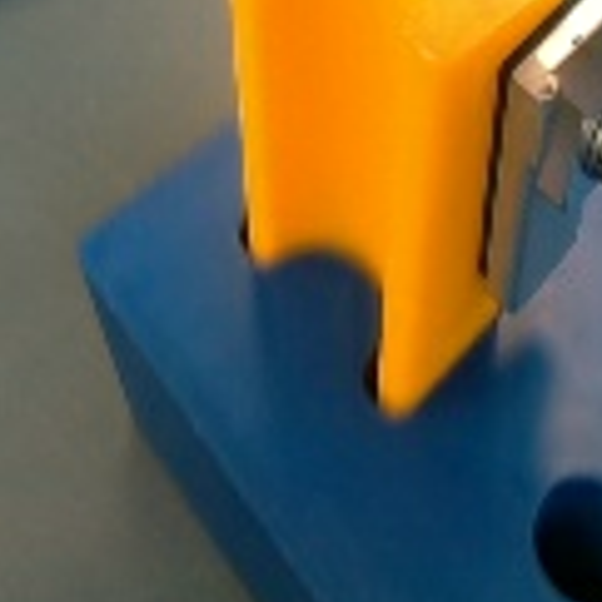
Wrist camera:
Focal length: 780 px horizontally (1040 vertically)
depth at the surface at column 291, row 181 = 15 cm
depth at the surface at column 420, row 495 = 13 cm
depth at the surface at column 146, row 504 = 19 cm
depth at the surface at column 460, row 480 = 13 cm
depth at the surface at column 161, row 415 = 17 cm
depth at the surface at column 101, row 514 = 19 cm
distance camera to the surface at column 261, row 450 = 14 cm
